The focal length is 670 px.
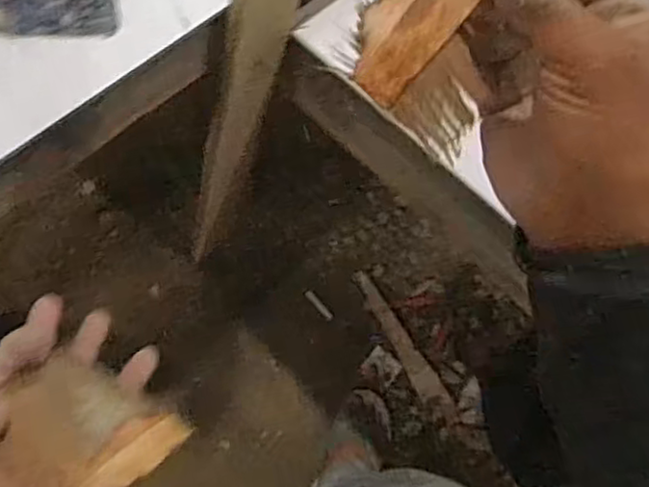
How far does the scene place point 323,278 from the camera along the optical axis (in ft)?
4.835

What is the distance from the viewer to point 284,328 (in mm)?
1463

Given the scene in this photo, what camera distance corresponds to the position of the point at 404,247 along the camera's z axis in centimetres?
147.2

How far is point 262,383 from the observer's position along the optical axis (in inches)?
57.02

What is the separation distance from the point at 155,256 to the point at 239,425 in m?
0.383

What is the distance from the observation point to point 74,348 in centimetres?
45.1

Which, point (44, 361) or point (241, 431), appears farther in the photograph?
point (241, 431)

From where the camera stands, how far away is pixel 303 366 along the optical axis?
1.447 meters

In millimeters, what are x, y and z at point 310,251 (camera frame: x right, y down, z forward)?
(-39, 13, 1474)

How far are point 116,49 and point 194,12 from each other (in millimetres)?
85

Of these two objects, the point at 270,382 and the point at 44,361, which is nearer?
the point at 44,361

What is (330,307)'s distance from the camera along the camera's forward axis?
4.821 feet

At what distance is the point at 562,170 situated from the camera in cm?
28.2

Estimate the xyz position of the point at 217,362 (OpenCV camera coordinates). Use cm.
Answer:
(-23.4, 24.4, 143.8)

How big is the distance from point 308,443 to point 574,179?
122.8 centimetres

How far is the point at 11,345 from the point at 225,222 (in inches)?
40.49

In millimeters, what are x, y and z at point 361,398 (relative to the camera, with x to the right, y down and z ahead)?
(62, 306, 1441)

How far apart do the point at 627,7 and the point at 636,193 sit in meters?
0.075

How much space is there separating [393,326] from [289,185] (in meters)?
0.363

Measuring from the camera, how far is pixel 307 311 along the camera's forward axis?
1469mm
